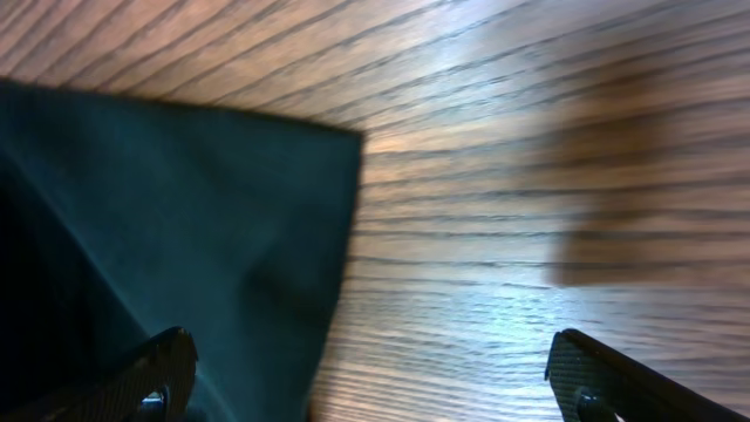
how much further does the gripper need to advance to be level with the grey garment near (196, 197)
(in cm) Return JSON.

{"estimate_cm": 7}

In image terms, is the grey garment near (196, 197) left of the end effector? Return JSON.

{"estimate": true}

